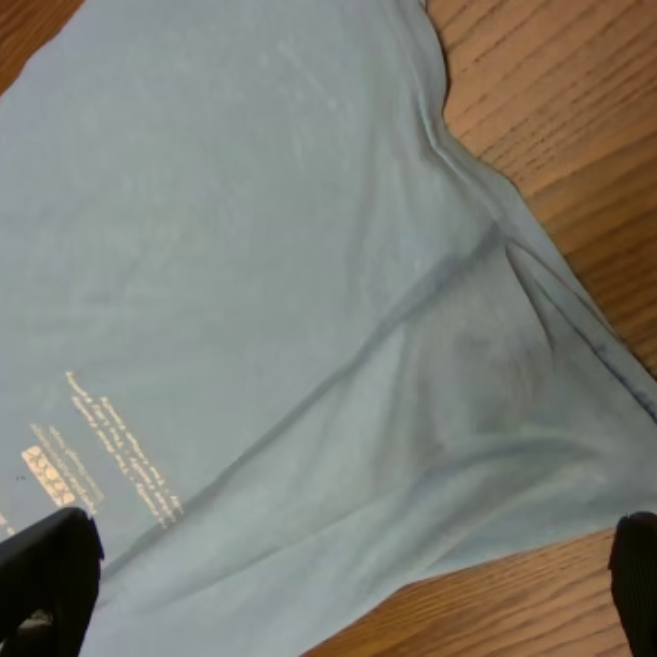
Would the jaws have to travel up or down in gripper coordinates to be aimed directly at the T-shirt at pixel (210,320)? down
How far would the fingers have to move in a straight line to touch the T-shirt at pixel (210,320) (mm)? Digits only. 216
